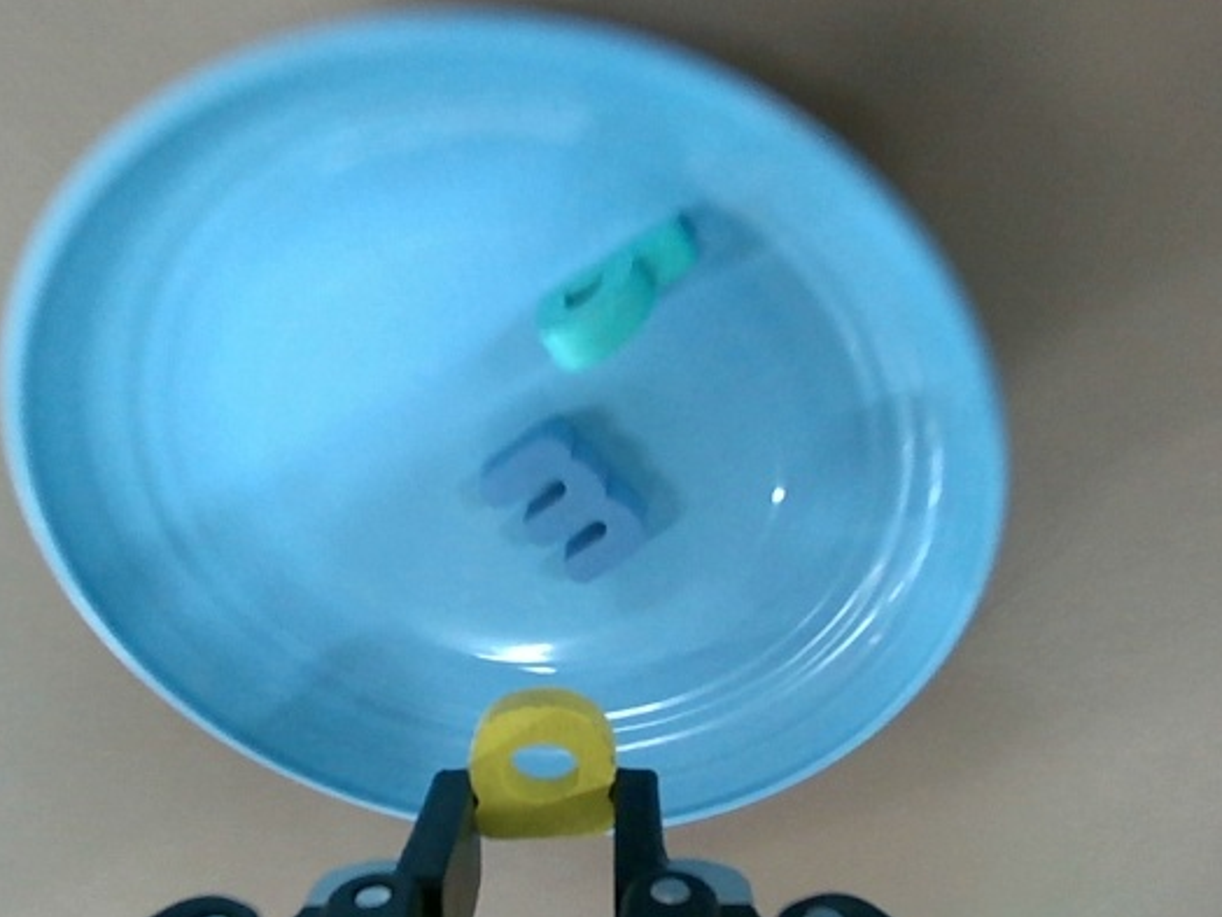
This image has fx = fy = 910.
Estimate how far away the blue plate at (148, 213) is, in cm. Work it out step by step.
True size ≈ 18.6 cm
Edges: (1, 404), (1002, 430)
Size in pixels = √((1002 - 1)² + (430 - 404)²) = 1001 px
Distance = focal length · true size / size in pixels = 910 · 18.6 / 1001 = 16.9 cm
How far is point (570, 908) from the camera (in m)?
0.301
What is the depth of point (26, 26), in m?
0.155
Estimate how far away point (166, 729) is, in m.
0.257
